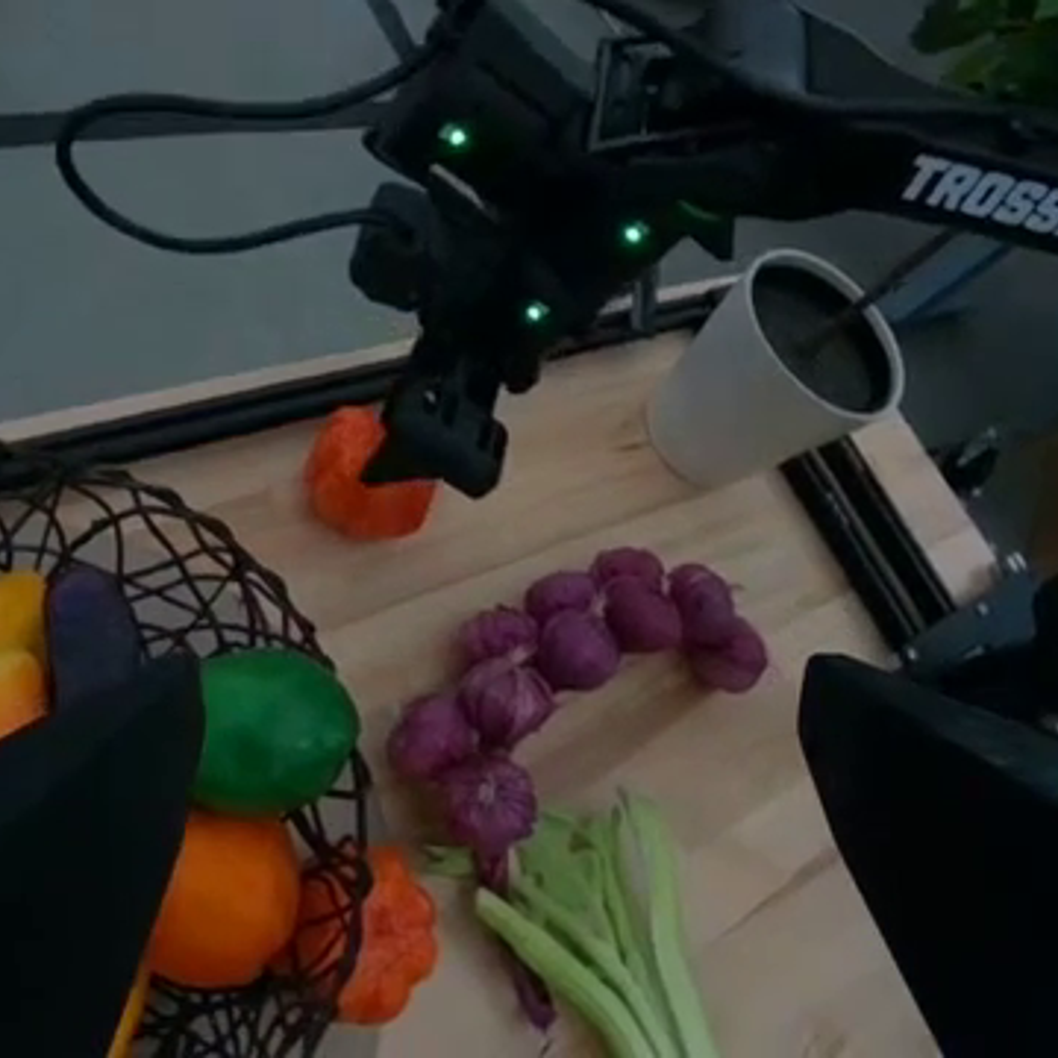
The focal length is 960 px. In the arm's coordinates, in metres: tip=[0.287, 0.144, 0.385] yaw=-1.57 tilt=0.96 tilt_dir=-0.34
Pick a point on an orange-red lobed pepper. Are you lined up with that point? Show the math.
Orange-red lobed pepper: pixel (336, 486)
Going straight down, the gripper lands at: (74, 989)
Offset right in the picture: about 0.091 m
Offset up in the picture: about 0.260 m
Picture right, in the arm's axes = (cos(yaw), sin(yaw)) = (cos(-1.57), sin(-1.57)) = (0.001, -1.000)
Picture up, in the arm's axes = (-sin(yaw), cos(yaw)) = (1.000, 0.001)
Move = offset right * picture right + offset up * picture up = 0.091 * (0.001, -1.000) + 0.260 * (1.000, 0.001) = (0.260, -0.091) m
Goal = tip + move = (0.287, 0.144) + (0.260, -0.091) = (0.547, 0.053) m
Length of the move = sqrt(0.260^2 + (-0.091)^2) = 0.275 m
Lined up (within 0.02 m)? 0.275 >= 0.02, so no
